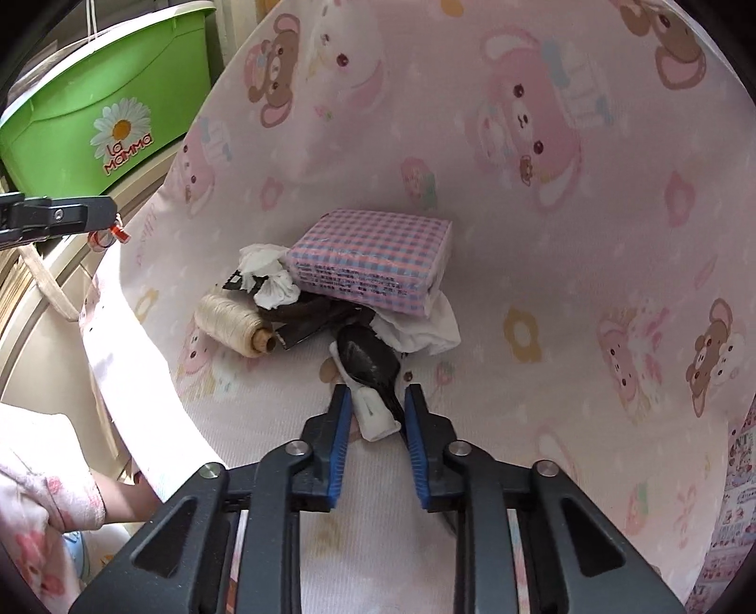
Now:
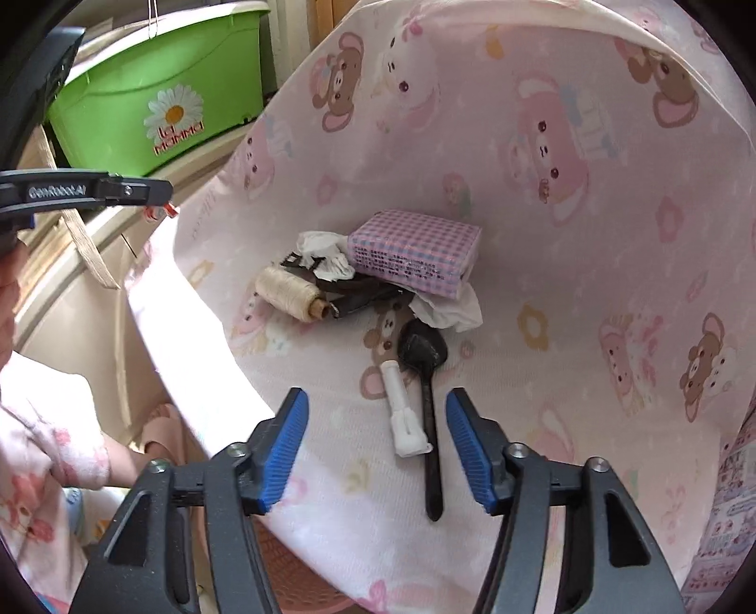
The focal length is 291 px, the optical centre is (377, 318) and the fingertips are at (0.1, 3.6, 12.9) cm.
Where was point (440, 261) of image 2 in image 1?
[400, 273]
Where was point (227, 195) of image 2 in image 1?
[168, 212]
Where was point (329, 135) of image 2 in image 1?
[269, 131]
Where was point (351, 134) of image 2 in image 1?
[292, 126]
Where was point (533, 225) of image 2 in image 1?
[515, 213]
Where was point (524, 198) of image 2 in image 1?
[502, 181]
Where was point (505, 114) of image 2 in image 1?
[471, 80]
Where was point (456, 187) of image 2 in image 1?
[418, 174]
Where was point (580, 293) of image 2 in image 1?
[575, 289]
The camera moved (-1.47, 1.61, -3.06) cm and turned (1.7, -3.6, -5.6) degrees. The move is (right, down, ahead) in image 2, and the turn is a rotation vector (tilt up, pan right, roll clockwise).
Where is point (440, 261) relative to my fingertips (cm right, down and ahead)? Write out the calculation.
Same point in image 1: (400, 273)
Lens distortion: small
Without the rotation = (400, 273) rotated by (-1.7, 3.6, 5.6) degrees = (422, 285)
Disparity in y = 285 - 261 = 24 px
Pixels from centre = 285 - 318 = -33 px
Depth = (focal length · move down - pixels from centre · move ahead) / disparity = (291 · 1.61 - (-33) · (-3.06)) / 24 = (468.51 - 100.98) / 24 = 367.53 / 24 = 15.3 cm
Right of the camera = (x - centre x) · depth / focal length = (440 - 377) · 15.3 / 291 = 3.3 cm
Down from the camera = (y - centre y) · depth / focal length = (261 - 318) · 15.3 / 291 = -3.0 cm
Offset = (right, down, depth) - fingertips = (3.3, -3.0, 15.3) - (0.1, 3.6, 12.9) = (3.2, -6.6, 2.4) cm
Between the fingers? no
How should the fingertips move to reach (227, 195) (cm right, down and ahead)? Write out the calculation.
Same point in image 1: (168, 212)
Lens distortion: too large to triangulate
Estimated depth ≈ 24.1 cm
Right of the camera ≈ -14.8 cm
Down from the camera ≈ -12.1 cm
Offset = (right, down, depth) - fingertips = (-14.8, -12.1, 24.1) - (0.1, 3.6, 12.9) = (-14.9, -15.7, 11.2) cm
Between the fingers? no
